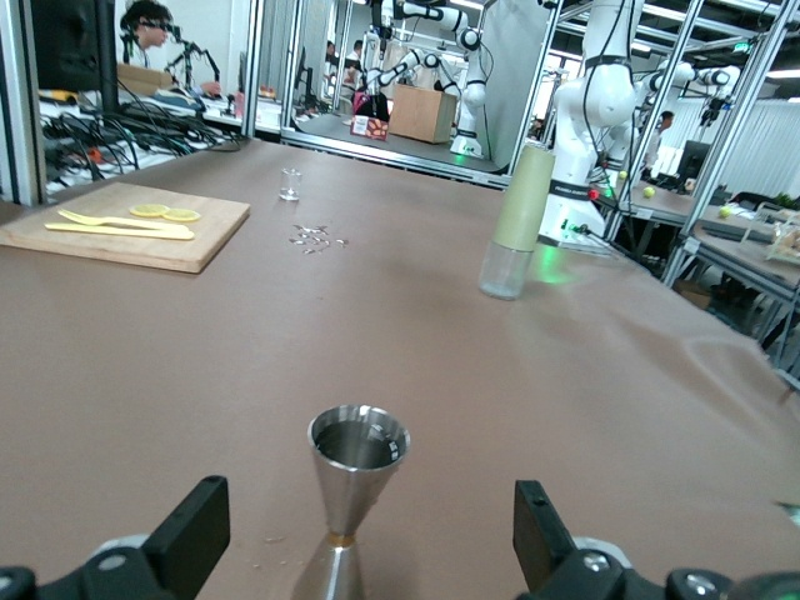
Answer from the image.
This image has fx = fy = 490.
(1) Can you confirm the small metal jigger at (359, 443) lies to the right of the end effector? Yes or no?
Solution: No.
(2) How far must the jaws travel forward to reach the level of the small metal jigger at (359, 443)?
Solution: 8.1 cm.
